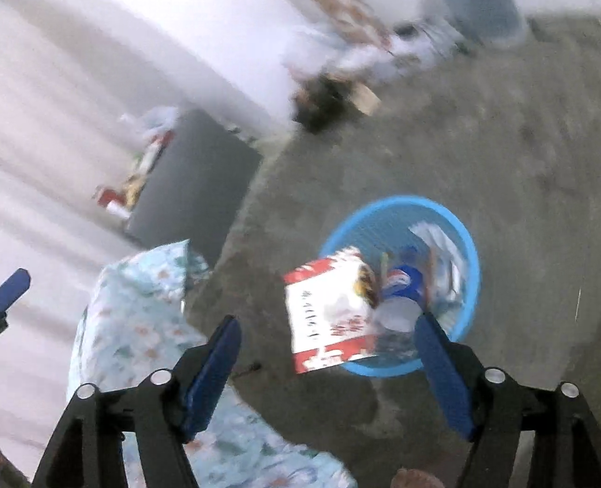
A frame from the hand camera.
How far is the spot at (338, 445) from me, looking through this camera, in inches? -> Around 20 inches
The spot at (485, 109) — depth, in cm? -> Around 56 centimetres
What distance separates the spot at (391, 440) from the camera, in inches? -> Around 17 inches
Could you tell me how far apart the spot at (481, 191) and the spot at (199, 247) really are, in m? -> Around 0.96 metres
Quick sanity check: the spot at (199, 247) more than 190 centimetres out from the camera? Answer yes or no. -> No
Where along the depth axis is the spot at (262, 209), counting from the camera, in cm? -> Around 104 centimetres
